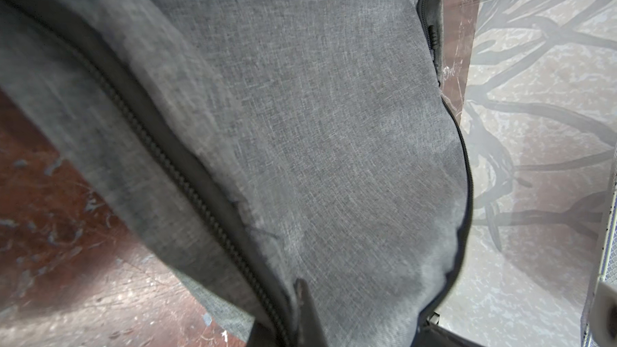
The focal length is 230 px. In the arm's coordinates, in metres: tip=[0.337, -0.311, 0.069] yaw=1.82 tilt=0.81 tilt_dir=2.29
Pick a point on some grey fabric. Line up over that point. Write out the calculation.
Grey fabric: at (276, 56)
Where the gripper would land: (222, 242)
Error right in the picture ~ 0.015 m
Error up in the picture ~ 0.094 m
Picture right, in the arm's axes = (cos(yaw), sin(yaw)) = (cos(1.82), sin(1.82)) = (-0.247, 0.969)
Picture up, in the arm's axes = (-sin(yaw), cos(yaw)) = (-0.969, -0.247)
Move = error right * picture right + error up * picture up = 0.015 * (-0.247, 0.969) + 0.094 * (-0.969, -0.247) = (-0.095, -0.009) m
New position = tip + move = (0.337, -0.311) + (-0.095, -0.009) = (0.242, -0.320) m
Length of the move = sqrt((-0.095)**2 + (-0.009)**2) = 0.095 m
Lined up to begin with (within 0.02 m)? 0.095 >= 0.02, so no
